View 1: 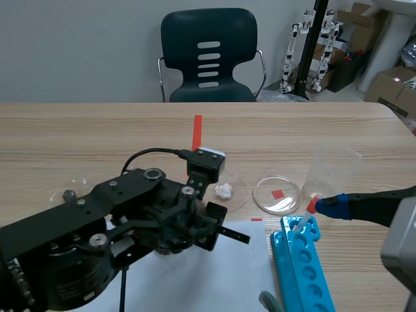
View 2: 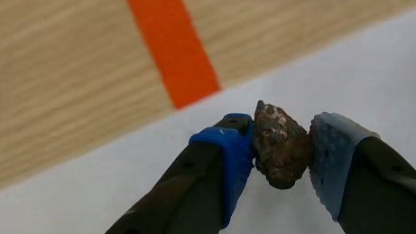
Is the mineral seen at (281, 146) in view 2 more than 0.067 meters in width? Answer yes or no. No.
